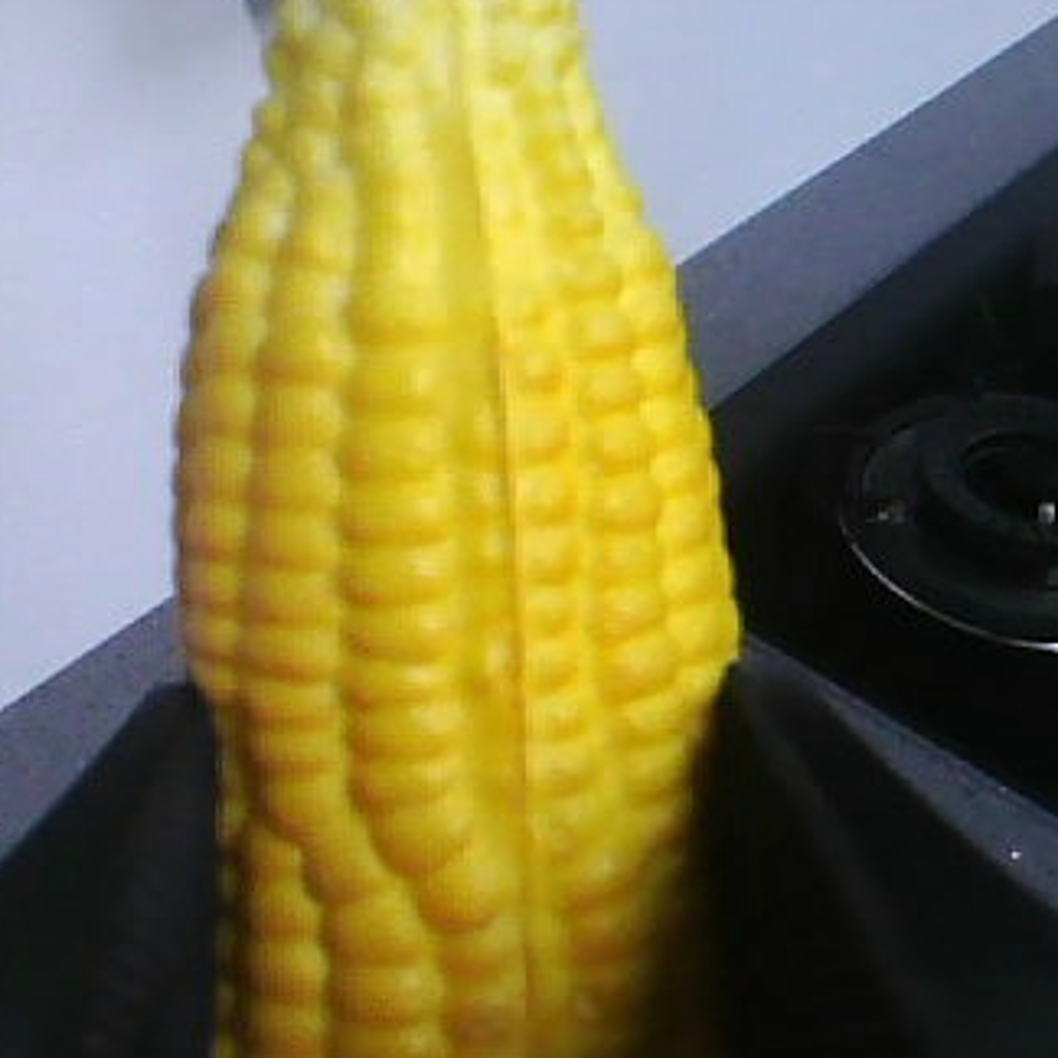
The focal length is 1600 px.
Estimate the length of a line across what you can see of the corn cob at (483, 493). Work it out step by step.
True span ≈ 3.8 cm
Endpoints: (177, 495), (719, 492)
Span in pixels = √((719 - 177)² + (495 - 492)²) = 542 px
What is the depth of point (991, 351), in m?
0.809
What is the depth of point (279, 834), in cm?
10.6
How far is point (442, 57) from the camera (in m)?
0.101
